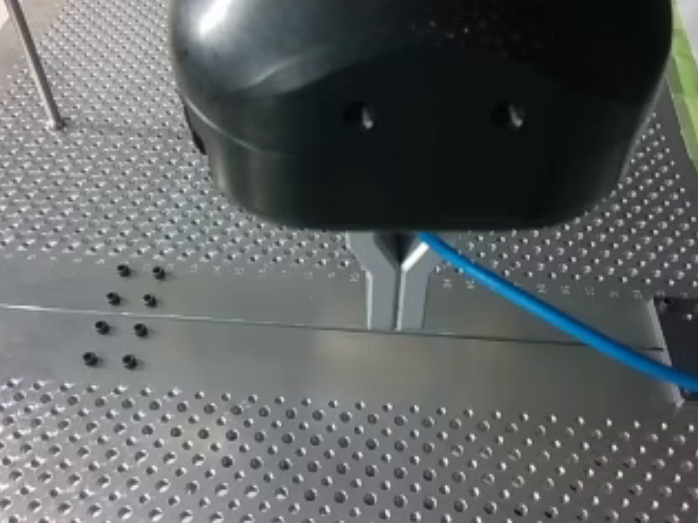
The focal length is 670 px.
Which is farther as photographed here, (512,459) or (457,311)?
(457,311)

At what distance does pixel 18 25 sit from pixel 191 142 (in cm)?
18.3

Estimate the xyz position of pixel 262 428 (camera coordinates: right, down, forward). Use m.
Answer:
(-0.062, 0.120, 0.481)

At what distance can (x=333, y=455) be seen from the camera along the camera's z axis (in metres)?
0.469

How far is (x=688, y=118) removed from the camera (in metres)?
0.738

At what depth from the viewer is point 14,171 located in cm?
65.8

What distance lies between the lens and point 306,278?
0.577m

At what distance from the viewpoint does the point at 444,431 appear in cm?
48.3

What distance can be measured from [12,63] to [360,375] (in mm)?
574

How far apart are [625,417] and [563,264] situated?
0.495 ft

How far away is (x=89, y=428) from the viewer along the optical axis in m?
0.481

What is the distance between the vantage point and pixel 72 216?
62.0 cm

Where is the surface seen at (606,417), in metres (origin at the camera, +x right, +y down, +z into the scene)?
(0.189, 0.115, 0.494)

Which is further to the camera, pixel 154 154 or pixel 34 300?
pixel 154 154

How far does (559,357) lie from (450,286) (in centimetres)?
10.6

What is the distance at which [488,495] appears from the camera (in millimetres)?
451

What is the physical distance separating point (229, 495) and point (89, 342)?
0.174 m

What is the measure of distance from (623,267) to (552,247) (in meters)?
0.062

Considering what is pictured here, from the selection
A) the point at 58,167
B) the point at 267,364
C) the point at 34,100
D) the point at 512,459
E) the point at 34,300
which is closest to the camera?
the point at 512,459

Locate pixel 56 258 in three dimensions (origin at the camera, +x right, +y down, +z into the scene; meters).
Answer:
(-0.253, -0.003, 0.584)

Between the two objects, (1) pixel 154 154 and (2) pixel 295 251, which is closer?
(2) pixel 295 251

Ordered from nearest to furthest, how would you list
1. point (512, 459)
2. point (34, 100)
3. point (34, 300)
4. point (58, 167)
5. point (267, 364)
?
point (512, 459)
point (267, 364)
point (34, 300)
point (58, 167)
point (34, 100)

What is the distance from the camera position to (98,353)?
52.1 centimetres
